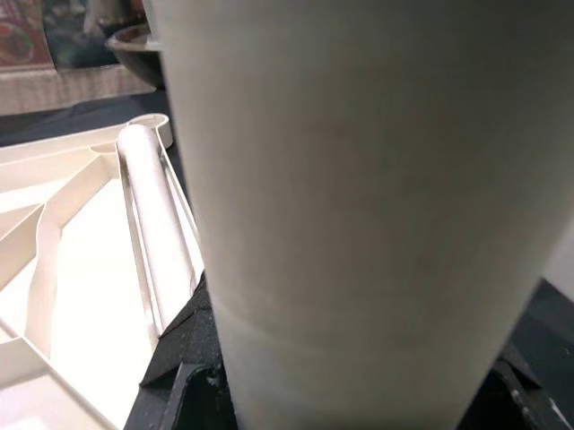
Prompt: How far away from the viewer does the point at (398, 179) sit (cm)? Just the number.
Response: 4.1

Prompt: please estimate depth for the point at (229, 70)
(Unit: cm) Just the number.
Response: 4.0

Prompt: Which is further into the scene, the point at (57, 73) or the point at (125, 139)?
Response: point at (57, 73)

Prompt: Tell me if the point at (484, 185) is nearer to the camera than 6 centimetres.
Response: yes

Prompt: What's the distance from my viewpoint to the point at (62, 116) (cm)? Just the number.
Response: 58.1

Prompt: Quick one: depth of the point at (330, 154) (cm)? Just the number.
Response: 4.1

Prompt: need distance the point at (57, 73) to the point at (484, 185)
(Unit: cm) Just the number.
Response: 101.1

